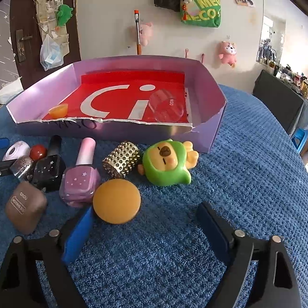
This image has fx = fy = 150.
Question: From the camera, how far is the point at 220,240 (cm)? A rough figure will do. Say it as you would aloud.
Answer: Seven centimetres.

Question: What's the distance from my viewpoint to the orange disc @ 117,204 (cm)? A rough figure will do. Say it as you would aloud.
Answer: Ten centimetres.

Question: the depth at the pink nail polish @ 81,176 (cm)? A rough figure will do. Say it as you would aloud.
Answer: Eleven centimetres.

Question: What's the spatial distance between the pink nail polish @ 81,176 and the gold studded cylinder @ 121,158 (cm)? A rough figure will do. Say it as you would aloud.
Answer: Four centimetres.

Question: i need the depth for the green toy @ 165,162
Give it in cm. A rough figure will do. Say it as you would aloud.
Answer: Eleven centimetres.

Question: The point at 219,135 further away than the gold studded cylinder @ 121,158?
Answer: Yes.

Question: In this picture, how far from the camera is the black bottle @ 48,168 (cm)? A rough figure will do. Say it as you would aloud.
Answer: Twelve centimetres.

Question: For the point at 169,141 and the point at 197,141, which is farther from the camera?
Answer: The point at 197,141.

